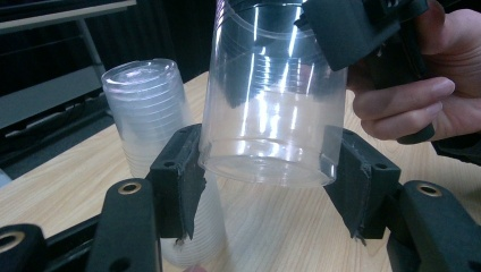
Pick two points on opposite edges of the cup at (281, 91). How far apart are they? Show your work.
True size ≈ 4.9 cm
Edge pixels: (209, 83), (344, 99)
Apparent size = √((344 - 209)² + (99 - 83)²) = 136 px
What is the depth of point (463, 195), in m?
0.280
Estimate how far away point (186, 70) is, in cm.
165.2
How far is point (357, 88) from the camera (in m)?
0.189
